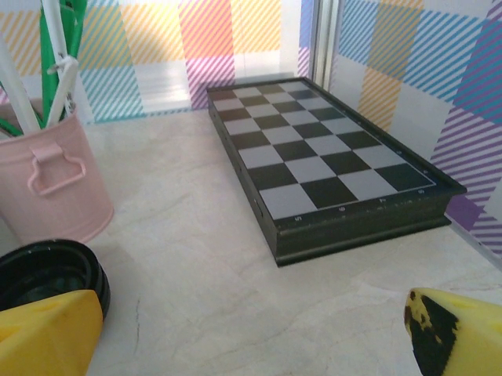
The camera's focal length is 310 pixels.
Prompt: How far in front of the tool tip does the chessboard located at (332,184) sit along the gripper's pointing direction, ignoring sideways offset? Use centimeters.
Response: Roughly 19.5 centimetres.

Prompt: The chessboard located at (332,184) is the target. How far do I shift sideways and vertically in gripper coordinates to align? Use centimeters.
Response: Shift 7.7 centimetres to the right and 5.2 centimetres down.

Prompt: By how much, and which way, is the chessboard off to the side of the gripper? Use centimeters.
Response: Best guess: 7.7 centimetres to the right.

